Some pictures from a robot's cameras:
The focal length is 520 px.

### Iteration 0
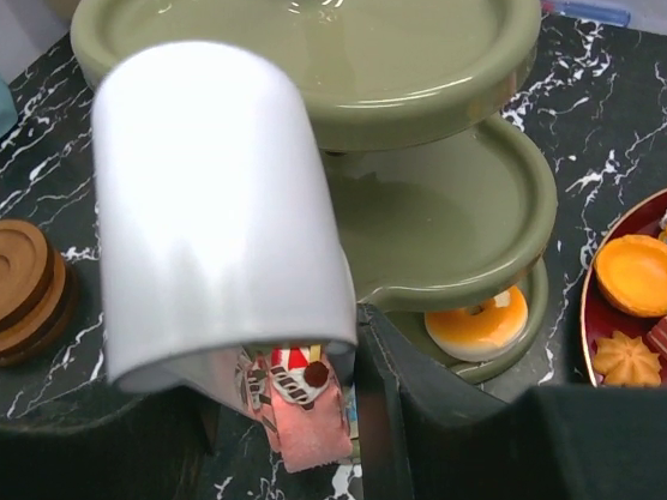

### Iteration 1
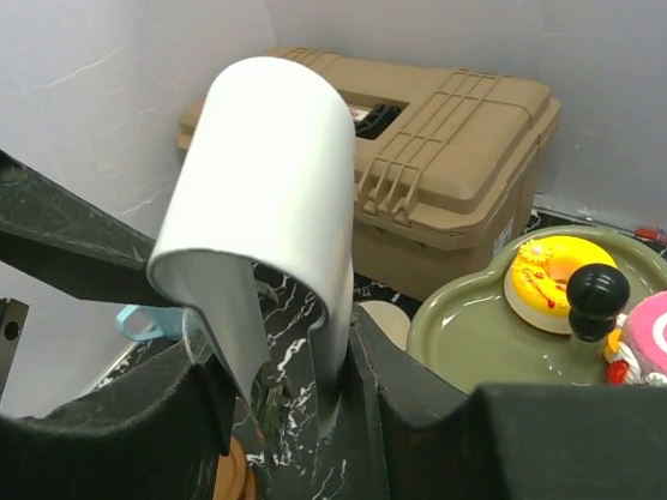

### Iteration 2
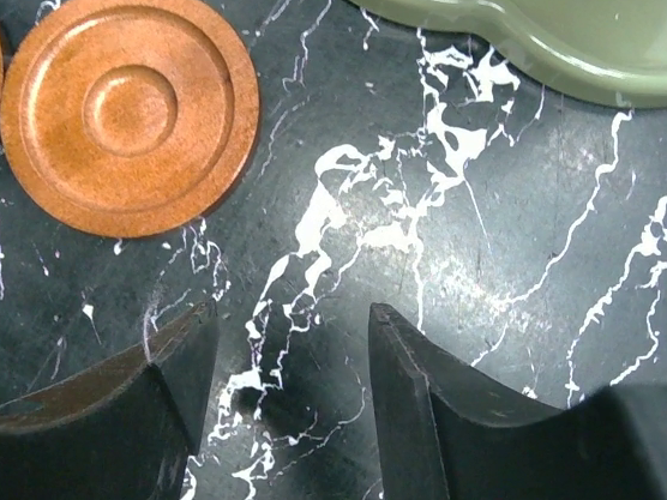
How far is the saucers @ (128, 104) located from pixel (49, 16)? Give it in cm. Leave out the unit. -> 5.0
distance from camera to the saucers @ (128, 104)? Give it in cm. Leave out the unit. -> 21.9
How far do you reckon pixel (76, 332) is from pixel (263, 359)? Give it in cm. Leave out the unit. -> 8.1
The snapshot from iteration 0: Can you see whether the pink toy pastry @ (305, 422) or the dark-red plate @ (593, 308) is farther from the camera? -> dark-red plate
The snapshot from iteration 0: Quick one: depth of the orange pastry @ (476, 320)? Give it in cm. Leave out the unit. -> 35.1
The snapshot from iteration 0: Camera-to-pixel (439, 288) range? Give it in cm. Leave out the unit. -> 25.3
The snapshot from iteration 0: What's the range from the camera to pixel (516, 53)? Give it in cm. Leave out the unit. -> 17.0
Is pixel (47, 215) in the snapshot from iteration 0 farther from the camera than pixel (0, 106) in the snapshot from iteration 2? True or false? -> true
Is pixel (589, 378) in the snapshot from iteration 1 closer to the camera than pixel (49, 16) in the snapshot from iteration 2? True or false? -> false
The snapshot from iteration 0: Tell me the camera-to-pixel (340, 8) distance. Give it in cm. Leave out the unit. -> 20.8
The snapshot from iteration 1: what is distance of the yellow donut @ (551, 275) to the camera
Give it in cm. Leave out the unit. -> 32.1
